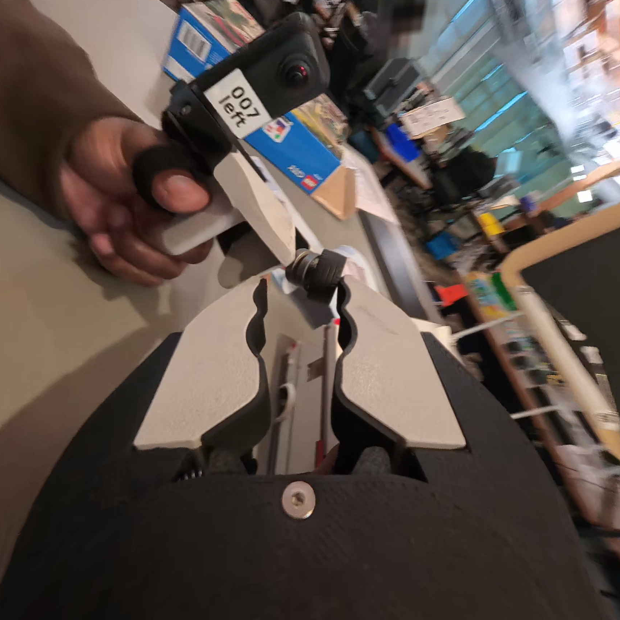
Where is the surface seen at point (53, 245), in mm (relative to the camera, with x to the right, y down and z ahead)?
(-174, -45, 194)

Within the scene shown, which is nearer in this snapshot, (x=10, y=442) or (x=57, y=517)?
(x=57, y=517)

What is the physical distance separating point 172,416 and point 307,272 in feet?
0.252

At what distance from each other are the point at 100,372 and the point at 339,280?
0.162 metres

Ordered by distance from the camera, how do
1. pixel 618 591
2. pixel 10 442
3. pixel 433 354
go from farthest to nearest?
pixel 618 591
pixel 10 442
pixel 433 354

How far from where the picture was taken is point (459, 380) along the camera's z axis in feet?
0.257

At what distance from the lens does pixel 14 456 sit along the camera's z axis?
0.143m

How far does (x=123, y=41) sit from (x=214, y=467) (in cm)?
50.8

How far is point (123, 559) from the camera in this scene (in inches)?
1.75

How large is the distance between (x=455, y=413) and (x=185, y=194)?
13.4 centimetres

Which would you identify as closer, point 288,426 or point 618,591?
point 288,426

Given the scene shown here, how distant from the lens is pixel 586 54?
422.0 cm

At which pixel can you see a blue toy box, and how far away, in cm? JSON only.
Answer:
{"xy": [295, 147], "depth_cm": 42.3}

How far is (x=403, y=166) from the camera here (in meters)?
2.285

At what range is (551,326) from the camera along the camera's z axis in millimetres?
441

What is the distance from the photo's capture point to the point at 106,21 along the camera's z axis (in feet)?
1.115

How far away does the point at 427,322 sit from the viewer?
56.3 cm

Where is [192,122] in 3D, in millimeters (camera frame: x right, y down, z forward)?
(-55, -90, 133)
